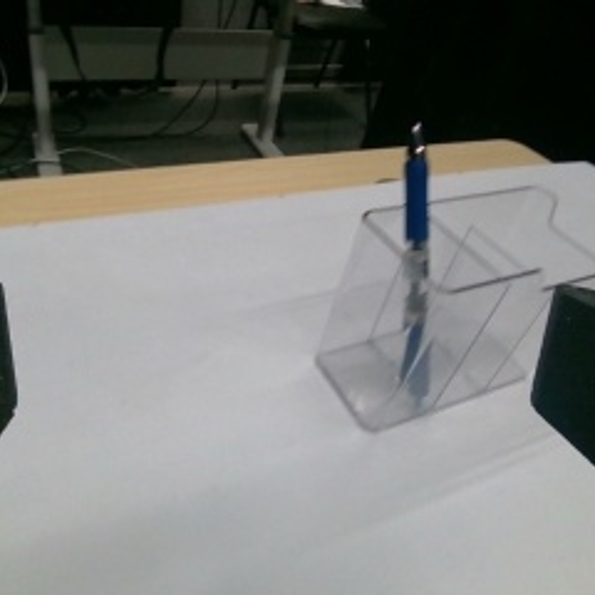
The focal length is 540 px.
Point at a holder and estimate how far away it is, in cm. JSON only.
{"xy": [479, 335], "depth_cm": 25.9}
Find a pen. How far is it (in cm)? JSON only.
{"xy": [417, 197], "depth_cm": 25.8}
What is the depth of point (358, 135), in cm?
212.0
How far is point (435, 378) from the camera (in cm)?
27.0
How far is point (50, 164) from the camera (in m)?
1.614
